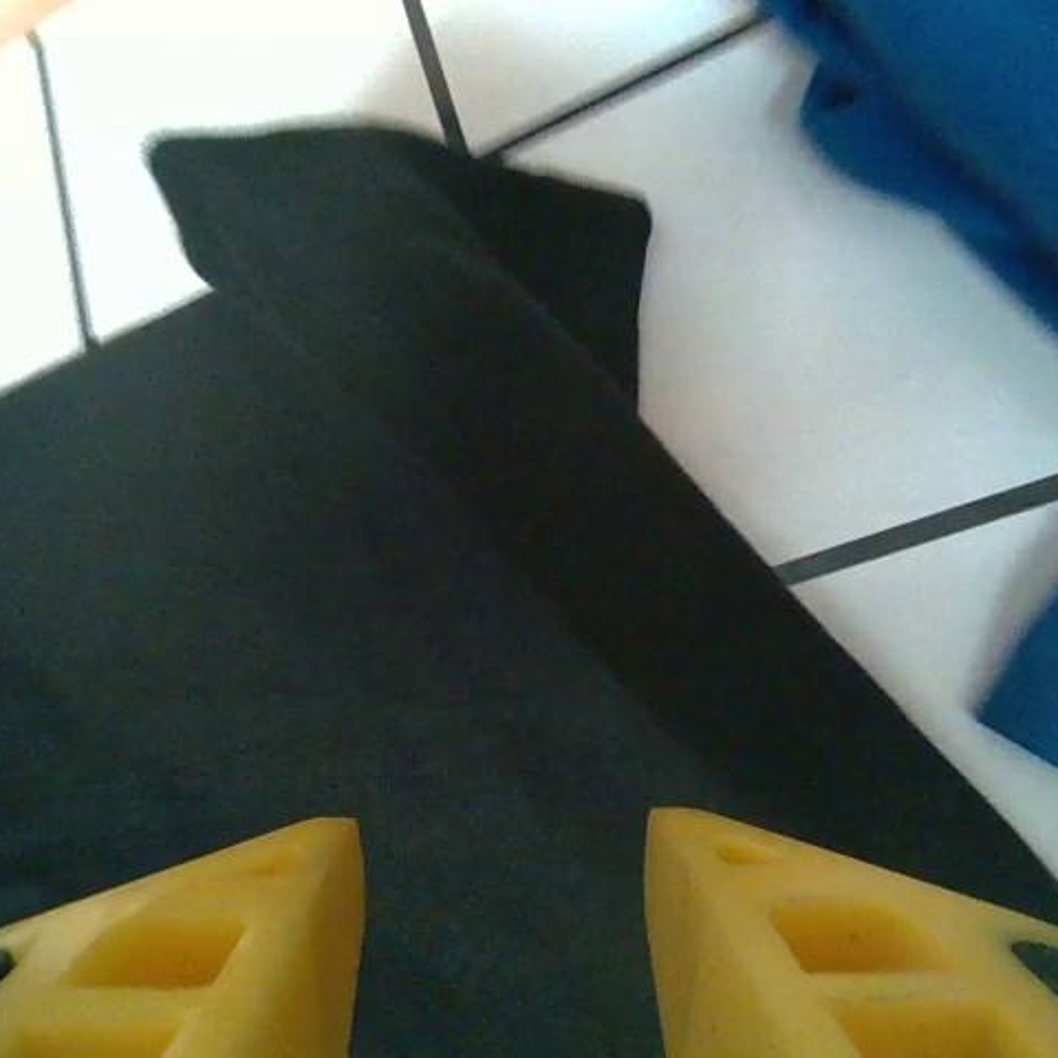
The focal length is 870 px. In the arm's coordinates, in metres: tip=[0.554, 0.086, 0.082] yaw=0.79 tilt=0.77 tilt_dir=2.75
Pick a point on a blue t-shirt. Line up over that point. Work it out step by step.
Blue t-shirt: at (1034, 199)
Spot straight below the gripper: (620, 818)
Error right in the picture ~ 0.070 m
Error up in the picture ~ 0.086 m
Picture right, in the arm's axes = (cos(yaw), sin(yaw)) = (cos(0.79), sin(0.79)) = (0.704, 0.710)
Picture up, in the arm's axes = (-sin(yaw), cos(yaw)) = (-0.710, 0.704)
Move = error right * picture right + error up * picture up = 0.070 * (0.704, 0.710) + 0.086 * (-0.710, 0.704) = (-0.012, 0.110) m
Goal = tip + move = (0.554, 0.086) + (-0.012, 0.110) = (0.542, 0.196) m
Distance to move = sqrt((-0.012)**2 + 0.110**2) = 0.111 m
Lined up before the move (within 0.02 m)? 0.111 >= 0.02, so no
